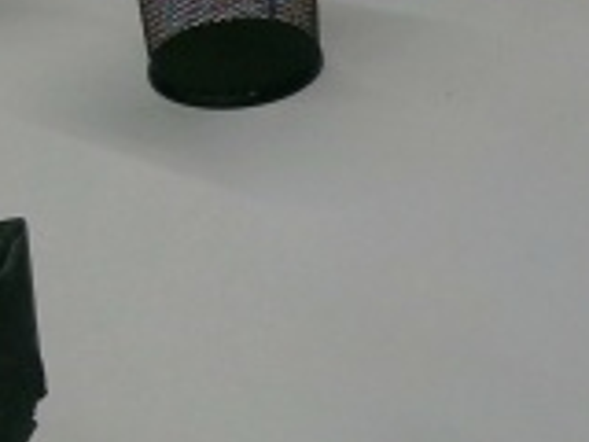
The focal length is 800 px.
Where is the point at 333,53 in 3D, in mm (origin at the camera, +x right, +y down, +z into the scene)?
(19, -82, 389)

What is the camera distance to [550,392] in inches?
8.56

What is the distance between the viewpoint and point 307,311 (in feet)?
0.814

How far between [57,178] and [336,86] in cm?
12.9

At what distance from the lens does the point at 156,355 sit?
0.237 metres

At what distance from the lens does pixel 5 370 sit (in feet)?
0.272

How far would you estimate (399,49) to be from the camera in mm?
387

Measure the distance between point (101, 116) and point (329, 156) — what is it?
0.356 ft

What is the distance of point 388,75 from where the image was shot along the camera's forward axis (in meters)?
0.367

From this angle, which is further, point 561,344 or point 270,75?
point 270,75

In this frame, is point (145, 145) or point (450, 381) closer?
point (450, 381)

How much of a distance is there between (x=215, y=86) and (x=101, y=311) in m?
0.129

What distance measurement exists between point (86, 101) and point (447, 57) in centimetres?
17.0

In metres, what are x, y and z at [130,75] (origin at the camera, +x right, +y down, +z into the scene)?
(-0.079, -0.070, 0.383)

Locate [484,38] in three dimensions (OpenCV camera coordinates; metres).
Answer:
(0.093, -0.089, 0.391)

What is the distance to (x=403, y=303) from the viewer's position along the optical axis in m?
0.248

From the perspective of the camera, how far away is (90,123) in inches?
13.75

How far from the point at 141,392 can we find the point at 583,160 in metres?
0.185

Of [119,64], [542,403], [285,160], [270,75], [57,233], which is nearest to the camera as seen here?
[542,403]

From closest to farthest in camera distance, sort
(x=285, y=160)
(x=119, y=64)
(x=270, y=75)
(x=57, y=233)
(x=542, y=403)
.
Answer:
1. (x=542, y=403)
2. (x=57, y=233)
3. (x=285, y=160)
4. (x=270, y=75)
5. (x=119, y=64)

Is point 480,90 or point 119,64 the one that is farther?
point 119,64

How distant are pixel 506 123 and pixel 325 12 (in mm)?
141

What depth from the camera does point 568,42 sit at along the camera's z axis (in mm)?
382
